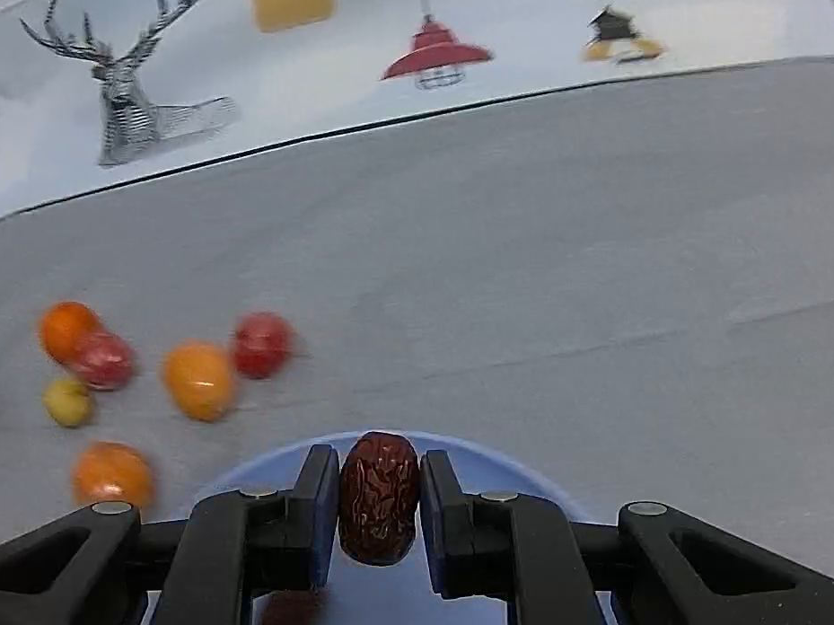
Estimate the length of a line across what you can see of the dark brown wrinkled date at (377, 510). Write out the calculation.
Physical size ~ 2.8 cm
Opposite edges: (374, 564), (383, 433)
Apparent size = sqrt((383 - 374)**2 + (564 - 433)**2) = 131 px
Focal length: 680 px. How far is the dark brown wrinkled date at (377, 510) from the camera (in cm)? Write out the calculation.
Distance = focal length * physical size / apparent size = 680 * 2.8 / 131 = 14.5 cm
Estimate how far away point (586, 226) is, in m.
0.35
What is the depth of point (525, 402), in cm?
28.9
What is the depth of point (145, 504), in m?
0.29
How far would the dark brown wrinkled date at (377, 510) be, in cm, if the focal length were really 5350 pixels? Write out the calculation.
Distance = focal length * physical size / apparent size = 5350 * 2.8 / 131 = 114.4 cm
